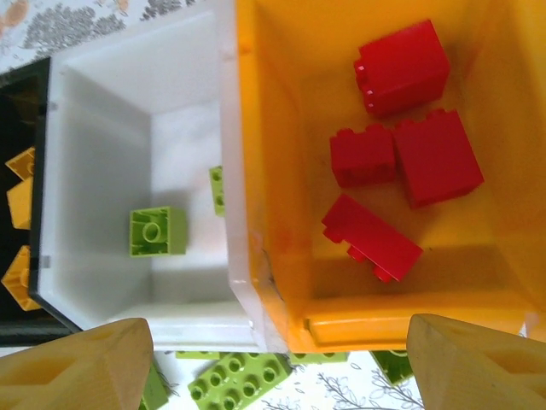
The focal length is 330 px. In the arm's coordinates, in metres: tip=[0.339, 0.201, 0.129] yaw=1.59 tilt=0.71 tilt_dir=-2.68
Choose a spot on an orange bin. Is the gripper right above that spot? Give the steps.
Orange bin: pixel (281, 171)
Where the gripper would land: (331, 304)
Offset right in the image: about -0.017 m
Offset up in the image: about 0.064 m
Image right, in the arm's axes = (cos(yaw), sin(yaw)) = (cos(1.59), sin(1.59)) = (-0.019, 1.000)
Image up, in the arm's axes = (-sin(yaw), cos(yaw)) = (-1.000, -0.019)
Move = offset right * image right + offset up * image up = -0.017 * (-0.019, 1.000) + 0.064 * (-1.000, -0.019) = (-0.064, -0.018) m
New position = tip + move = (0.339, 0.201) + (-0.064, -0.018) = (0.275, 0.183) m
Distance to move = sqrt((-0.064)^2 + (-0.018)^2) = 0.066 m
Lined up (within 0.02 m)? 0.066 >= 0.02, so no
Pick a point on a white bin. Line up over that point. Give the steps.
White bin: pixel (95, 171)
Where the gripper would land: (331, 304)
Offset right in the image: about -0.139 m
Offset up in the image: about 0.079 m
Image right, in the arm's axes = (cos(yaw), sin(yaw)) = (cos(1.59), sin(1.59)) = (-0.019, 1.000)
Image up, in the arm's axes = (-sin(yaw), cos(yaw)) = (-1.000, -0.019)
Move = offset right * image right + offset up * image up = -0.139 * (-0.019, 1.000) + 0.079 * (-1.000, -0.019) = (-0.076, -0.141) m
New position = tip + move = (0.339, 0.201) + (-0.076, -0.141) = (0.263, 0.060) m
Distance to move = sqrt((-0.076)^2 + (-0.141)^2) = 0.160 m
Already lined up (within 0.02 m)? 0.160 >= 0.02, so no
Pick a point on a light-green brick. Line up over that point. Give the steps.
Light-green brick: pixel (158, 231)
Where the gripper would land: (331, 304)
Offset right in the image: about -0.120 m
Offset up in the image: about 0.044 m
Image right, in the arm's axes = (cos(yaw), sin(yaw)) = (cos(1.59), sin(1.59)) = (-0.019, 1.000)
Image up, in the arm's axes = (-sin(yaw), cos(yaw)) = (-1.000, -0.019)
Move = offset right * image right + offset up * image up = -0.120 * (-0.019, 1.000) + 0.044 * (-1.000, -0.019) = (-0.042, -0.121) m
New position = tip + move = (0.339, 0.201) + (-0.042, -0.121) = (0.297, 0.080) m
Distance to move = sqrt((-0.042)^2 + (-0.121)^2) = 0.128 m
Already lined up (within 0.02 m)? 0.128 >= 0.02, so no
